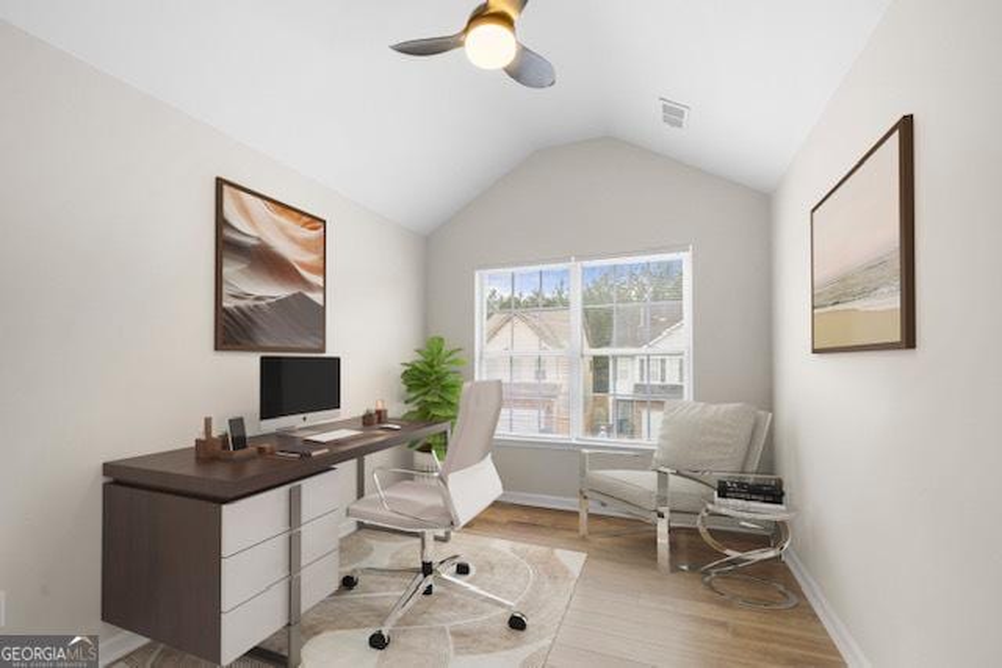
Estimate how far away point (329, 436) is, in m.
2.656
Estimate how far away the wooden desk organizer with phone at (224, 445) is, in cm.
208.4
